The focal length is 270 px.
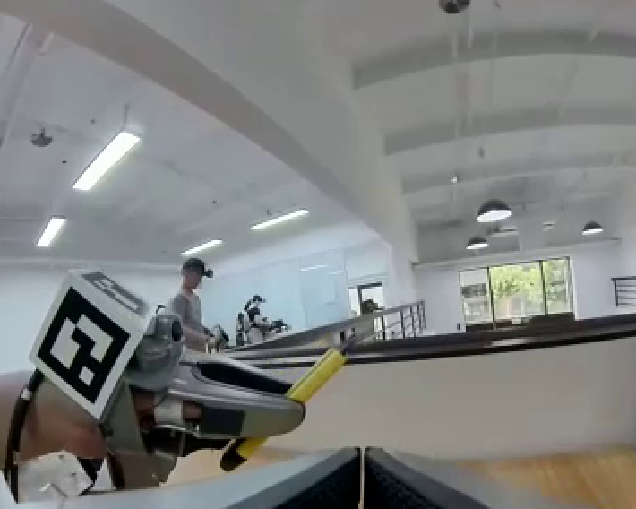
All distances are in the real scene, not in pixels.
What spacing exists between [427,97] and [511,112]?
1.402 metres

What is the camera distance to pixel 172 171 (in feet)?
14.477

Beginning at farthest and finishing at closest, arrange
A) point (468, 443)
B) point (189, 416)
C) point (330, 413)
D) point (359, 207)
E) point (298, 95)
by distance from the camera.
1. point (359, 207)
2. point (298, 95)
3. point (330, 413)
4. point (468, 443)
5. point (189, 416)

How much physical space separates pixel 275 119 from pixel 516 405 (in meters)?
1.677

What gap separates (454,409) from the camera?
44.2cm

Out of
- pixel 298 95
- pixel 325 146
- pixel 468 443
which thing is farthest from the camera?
pixel 325 146

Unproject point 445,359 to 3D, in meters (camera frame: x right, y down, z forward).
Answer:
(0.253, 0.203, 0.471)

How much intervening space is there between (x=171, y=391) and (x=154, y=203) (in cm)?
610.3

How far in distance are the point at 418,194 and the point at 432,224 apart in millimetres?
1002

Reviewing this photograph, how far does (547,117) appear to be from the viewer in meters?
3.252

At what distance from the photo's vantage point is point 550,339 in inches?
15.21

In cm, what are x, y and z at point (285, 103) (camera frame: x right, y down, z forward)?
(-22.1, -95.9, 170.8)

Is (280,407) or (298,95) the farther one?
(298,95)

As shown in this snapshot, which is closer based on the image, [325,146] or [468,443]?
[468,443]

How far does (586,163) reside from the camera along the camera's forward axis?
151.52 inches

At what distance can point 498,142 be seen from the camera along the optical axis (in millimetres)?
4023

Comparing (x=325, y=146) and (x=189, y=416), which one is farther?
(x=325, y=146)

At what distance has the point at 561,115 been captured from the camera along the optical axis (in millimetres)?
3146

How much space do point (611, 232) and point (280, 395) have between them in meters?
8.354

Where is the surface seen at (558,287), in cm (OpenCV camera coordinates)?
(550.0, 47.9, 479.2)

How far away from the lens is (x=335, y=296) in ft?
18.000

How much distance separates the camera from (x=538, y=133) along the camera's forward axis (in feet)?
11.925

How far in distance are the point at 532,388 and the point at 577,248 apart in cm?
729.6
